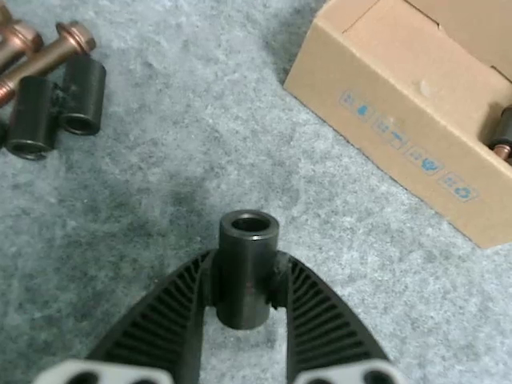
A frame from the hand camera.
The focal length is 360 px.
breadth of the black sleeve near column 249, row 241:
2.0 centimetres.
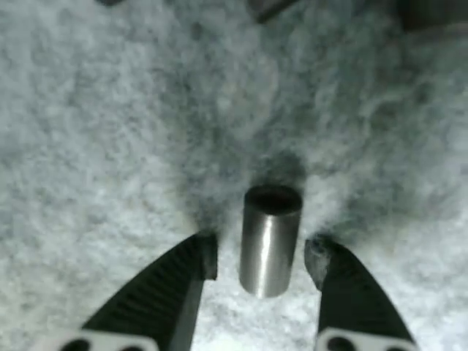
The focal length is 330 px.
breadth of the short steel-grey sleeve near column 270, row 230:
1.9 centimetres.
